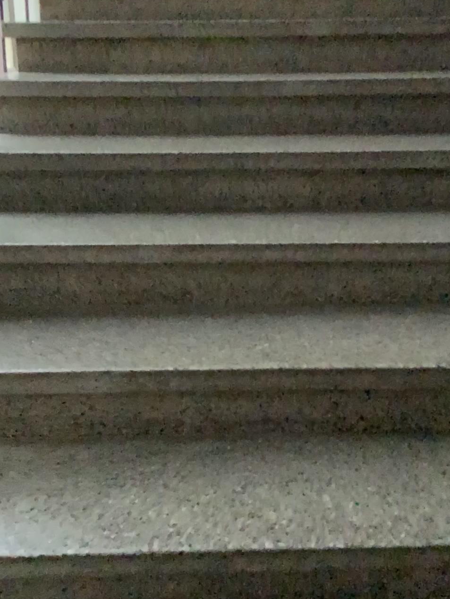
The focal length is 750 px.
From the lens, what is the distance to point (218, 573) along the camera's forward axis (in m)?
1.21

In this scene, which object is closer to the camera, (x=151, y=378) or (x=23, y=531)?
(x=23, y=531)

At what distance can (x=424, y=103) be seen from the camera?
2119 mm

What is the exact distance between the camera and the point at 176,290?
5.55 ft

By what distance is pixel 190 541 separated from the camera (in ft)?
3.84

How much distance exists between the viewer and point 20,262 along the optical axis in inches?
64.0

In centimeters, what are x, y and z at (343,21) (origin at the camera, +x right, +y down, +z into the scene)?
(39, -93, 245)

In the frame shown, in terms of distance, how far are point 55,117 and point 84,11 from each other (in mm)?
632

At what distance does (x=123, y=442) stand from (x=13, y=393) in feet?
0.76

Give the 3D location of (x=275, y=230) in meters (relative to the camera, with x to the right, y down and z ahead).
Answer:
(0.11, -0.16, 1.67)

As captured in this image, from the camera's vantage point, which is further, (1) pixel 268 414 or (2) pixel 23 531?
(1) pixel 268 414

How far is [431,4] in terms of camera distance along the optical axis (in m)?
2.51

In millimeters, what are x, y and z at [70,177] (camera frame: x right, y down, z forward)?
(-398, -314, 1892)

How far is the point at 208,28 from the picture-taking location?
8.02 feet

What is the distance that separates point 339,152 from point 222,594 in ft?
3.61

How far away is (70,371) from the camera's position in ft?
4.56

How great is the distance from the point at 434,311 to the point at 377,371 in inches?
12.7

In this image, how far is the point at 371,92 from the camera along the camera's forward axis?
214 cm

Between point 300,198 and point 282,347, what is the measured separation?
0.56 meters

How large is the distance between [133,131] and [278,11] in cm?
82
